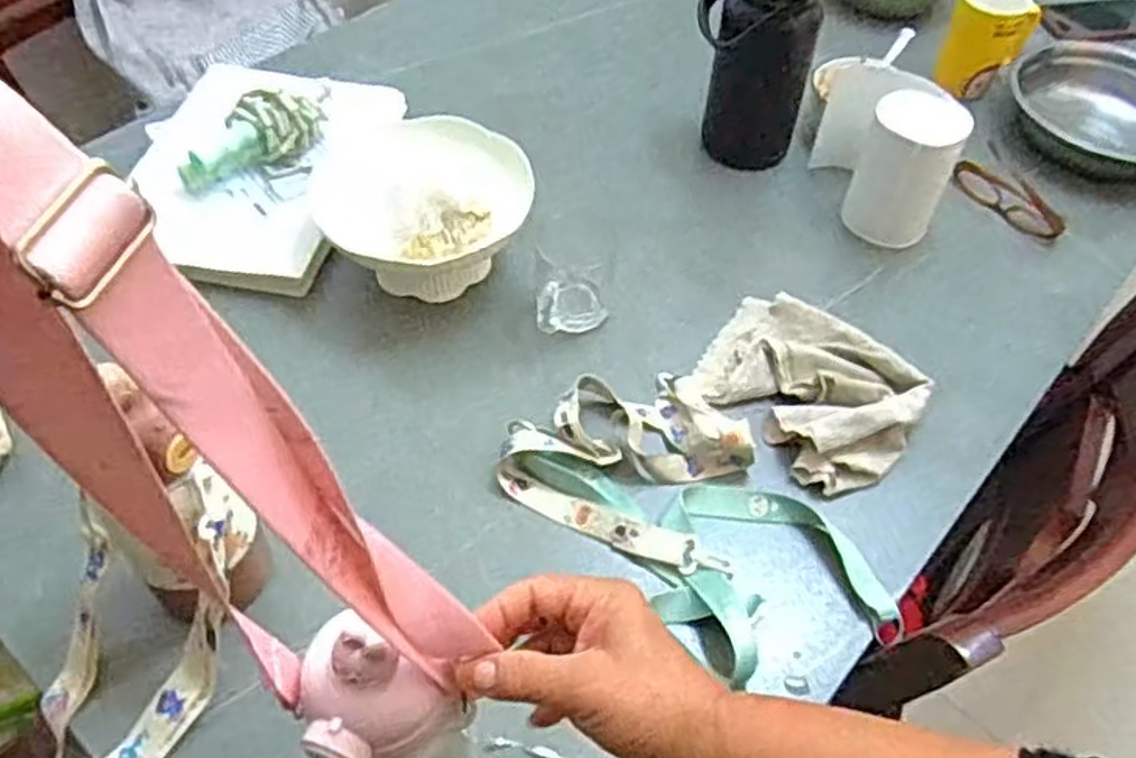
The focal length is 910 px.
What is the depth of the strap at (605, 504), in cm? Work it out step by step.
Edges: (591, 376), (717, 572)
Physical size ≈ 18.4 cm
Apparent size = √((717 − 591)² + (572 − 376)²) = 233 px
Distance = focal length × physical size ÷ apparent size = 910 × 18.4 ÷ 233 = 71.9 cm
